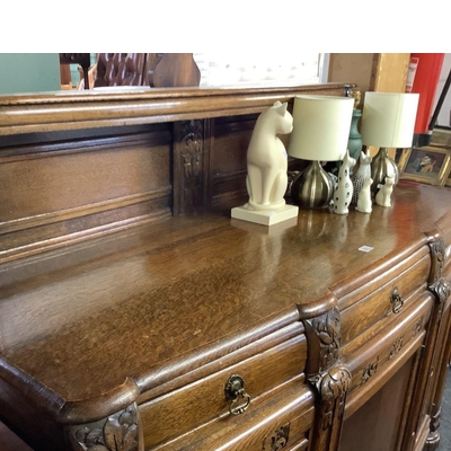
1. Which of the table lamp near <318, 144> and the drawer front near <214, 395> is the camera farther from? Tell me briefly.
The table lamp, by depth.
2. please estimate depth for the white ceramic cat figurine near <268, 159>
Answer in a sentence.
That's 197 cm.
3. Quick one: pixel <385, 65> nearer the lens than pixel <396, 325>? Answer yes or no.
no
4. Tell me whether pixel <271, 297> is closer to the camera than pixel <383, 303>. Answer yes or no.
yes
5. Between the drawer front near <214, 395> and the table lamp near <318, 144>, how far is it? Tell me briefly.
Around 89 cm, point to point.
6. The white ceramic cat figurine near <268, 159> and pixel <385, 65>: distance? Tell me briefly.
Looks like 83 cm.
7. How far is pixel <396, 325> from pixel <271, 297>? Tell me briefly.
Around 47 cm, point to point.
